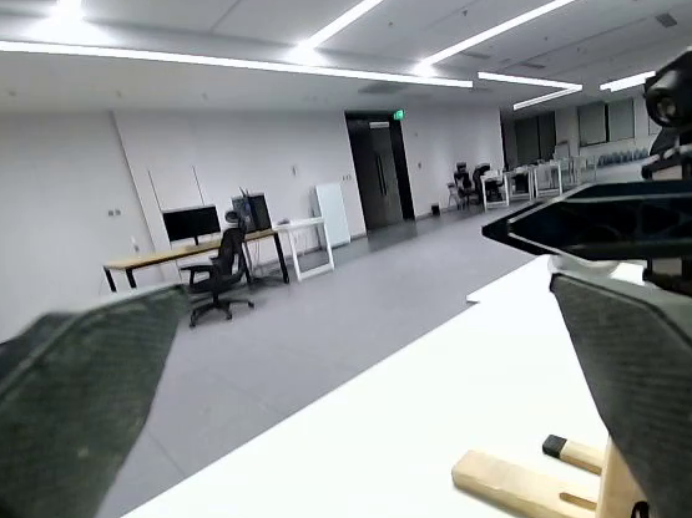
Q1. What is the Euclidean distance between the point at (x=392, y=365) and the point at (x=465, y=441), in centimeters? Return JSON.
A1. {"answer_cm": 20.0}

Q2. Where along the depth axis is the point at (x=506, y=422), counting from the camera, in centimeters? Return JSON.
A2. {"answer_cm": 43.2}

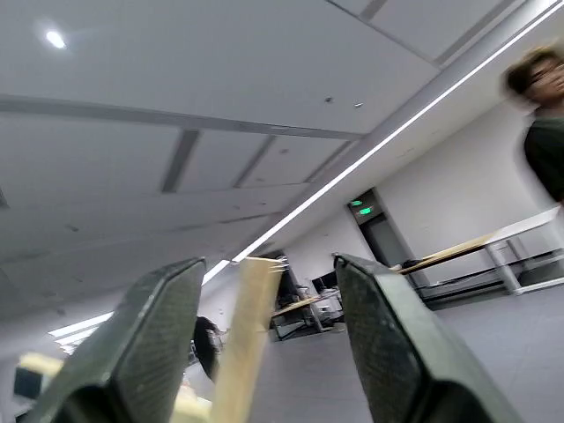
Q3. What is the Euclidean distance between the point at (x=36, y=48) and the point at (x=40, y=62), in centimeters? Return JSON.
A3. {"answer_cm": 6.2}

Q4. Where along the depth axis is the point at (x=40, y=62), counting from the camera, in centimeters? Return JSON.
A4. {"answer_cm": 117.2}

